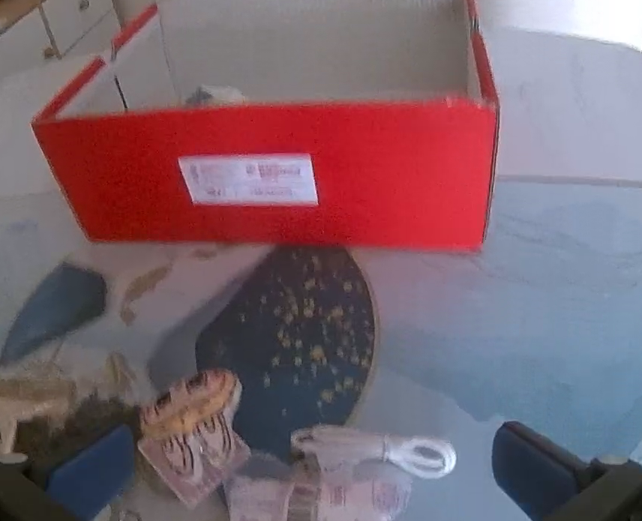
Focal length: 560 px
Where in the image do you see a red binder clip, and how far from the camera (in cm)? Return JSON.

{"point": null, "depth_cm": null}

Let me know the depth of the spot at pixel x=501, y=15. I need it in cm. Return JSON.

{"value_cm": 116.4}

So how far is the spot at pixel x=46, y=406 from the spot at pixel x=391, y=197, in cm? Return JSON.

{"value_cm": 22.1}

